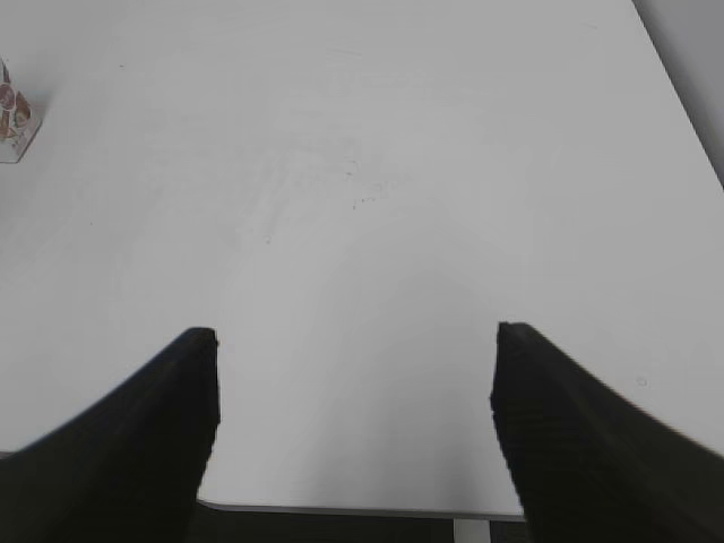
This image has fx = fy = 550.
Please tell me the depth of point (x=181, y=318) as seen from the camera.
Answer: About 39.7 cm from the camera.
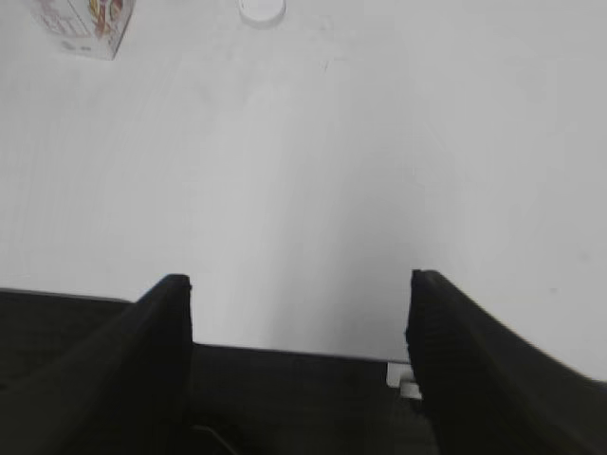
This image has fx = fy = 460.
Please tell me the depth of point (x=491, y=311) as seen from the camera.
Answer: About 32.8 cm from the camera.
